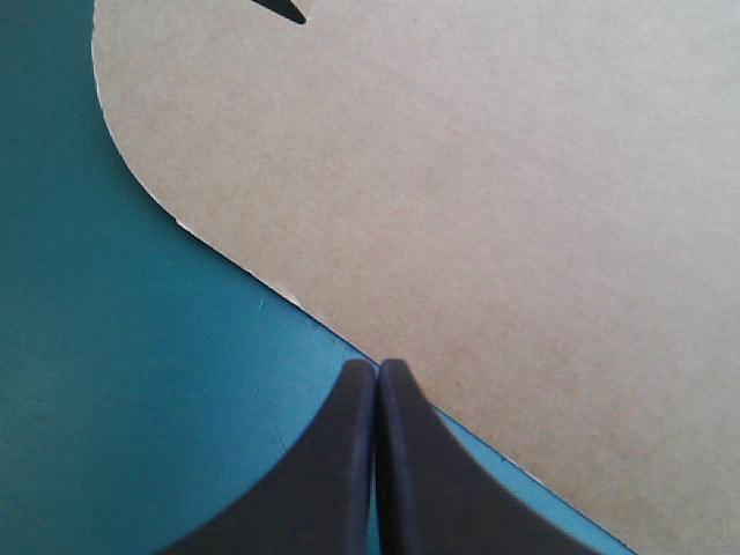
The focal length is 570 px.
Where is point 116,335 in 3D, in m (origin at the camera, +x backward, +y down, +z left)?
(-0.230, 0.034, 0.101)

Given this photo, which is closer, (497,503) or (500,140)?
(497,503)

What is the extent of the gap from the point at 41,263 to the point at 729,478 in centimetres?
27.7

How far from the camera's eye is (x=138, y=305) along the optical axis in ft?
0.763

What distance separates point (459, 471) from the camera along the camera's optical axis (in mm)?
78

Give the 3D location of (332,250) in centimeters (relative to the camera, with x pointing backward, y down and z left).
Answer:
(-23.8, 0.0, 1.5)

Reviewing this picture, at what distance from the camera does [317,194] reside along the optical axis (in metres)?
0.247

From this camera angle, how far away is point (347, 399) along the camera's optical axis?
0.324 ft

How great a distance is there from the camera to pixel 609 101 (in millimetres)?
258

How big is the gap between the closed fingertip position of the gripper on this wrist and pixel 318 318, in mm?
107

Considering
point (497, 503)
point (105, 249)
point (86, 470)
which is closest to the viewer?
point (497, 503)

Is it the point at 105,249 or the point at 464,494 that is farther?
the point at 105,249

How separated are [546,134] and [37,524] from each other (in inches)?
9.88

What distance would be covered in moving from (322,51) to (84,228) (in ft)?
0.441

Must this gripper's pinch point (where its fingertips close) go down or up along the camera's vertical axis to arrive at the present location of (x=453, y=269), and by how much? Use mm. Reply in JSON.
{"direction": "up", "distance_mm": 24}

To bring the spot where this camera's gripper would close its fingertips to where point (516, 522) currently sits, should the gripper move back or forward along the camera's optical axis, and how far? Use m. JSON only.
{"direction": "back", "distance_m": 0.057}

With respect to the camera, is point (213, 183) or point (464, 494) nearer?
point (464, 494)

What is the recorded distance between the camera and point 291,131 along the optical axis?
26.0cm

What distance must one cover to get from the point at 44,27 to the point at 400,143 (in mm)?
191

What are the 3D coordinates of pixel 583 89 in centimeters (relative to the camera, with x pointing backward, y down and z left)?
(-26.1, -7.3, -9.7)

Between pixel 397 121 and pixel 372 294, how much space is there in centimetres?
8.2

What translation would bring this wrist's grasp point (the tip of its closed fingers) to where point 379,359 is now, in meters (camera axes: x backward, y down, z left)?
(-0.098, 0.010, -0.003)

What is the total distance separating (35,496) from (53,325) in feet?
0.209

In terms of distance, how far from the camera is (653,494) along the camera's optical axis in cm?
20.0

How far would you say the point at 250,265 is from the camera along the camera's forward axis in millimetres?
237

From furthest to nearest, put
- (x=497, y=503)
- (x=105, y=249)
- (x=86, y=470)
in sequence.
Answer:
(x=105, y=249)
(x=86, y=470)
(x=497, y=503)

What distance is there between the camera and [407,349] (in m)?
0.221
